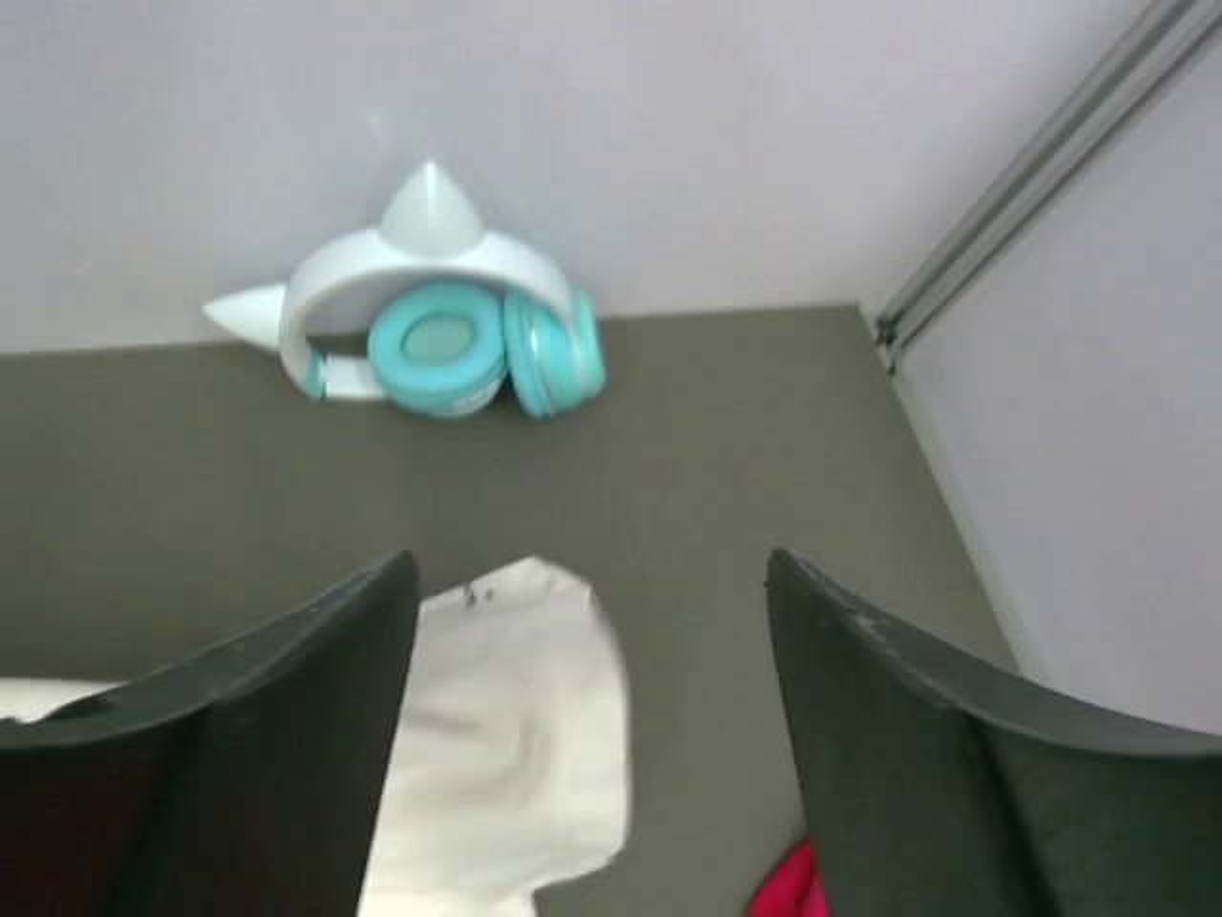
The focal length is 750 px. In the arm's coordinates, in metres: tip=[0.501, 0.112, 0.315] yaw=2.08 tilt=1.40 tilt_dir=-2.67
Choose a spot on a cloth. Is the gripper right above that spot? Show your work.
Cloth: at (506, 774)
Where the gripper would land: (486, 764)
Gap right in the picture: about 0.011 m
Gap up in the picture: about -0.004 m
Picture right, in the arm's axes = (cos(yaw), sin(yaw)) = (cos(2.08), sin(2.08)) = (-0.487, 0.873)
Picture up, in the arm's axes = (-sin(yaw), cos(yaw)) = (-0.873, -0.487)
Move = gap right * picture right + gap up * picture up = 0.011 * (-0.487, 0.873) + (-0.004) * (-0.873, -0.487) = (-0.002, 0.012) m
Target = tip + move = (0.501, 0.112) + (-0.002, 0.012) = (0.499, 0.124) m
Distance to move = sqrt((-0.002)^2 + 0.012^2) = 0.012 m
Lined up (within 0.02 m)? 0.012 < 0.02, so yes
